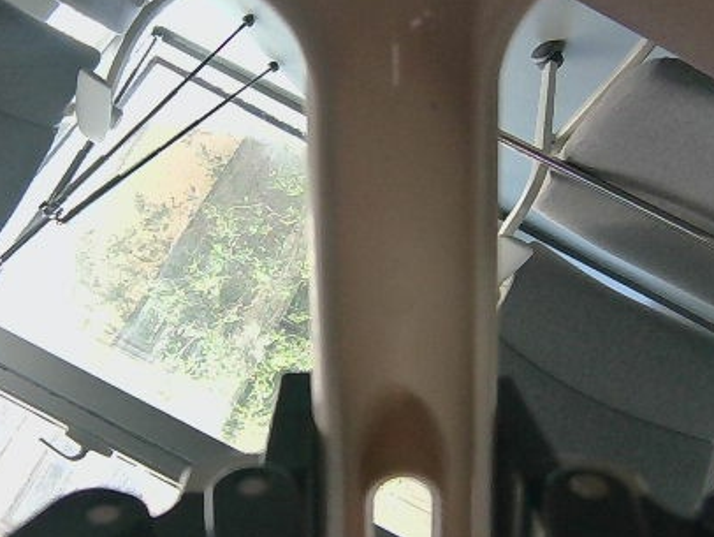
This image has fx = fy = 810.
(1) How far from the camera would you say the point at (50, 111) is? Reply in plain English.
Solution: Depth: 1.42 metres.
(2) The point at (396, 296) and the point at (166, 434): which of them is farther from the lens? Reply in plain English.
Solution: The point at (166, 434) sits farther back.
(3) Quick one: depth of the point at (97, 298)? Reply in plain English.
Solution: I'd estimate 2.01 metres.
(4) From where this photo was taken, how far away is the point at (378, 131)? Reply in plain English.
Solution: It's 0.12 metres away.
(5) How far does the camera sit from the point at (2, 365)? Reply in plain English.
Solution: The camera is 1.90 metres from the point at (2, 365).
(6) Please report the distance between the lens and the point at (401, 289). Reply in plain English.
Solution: 0.13 metres from the camera.
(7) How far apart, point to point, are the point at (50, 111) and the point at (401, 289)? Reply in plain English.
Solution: Roughly 1.44 metres.
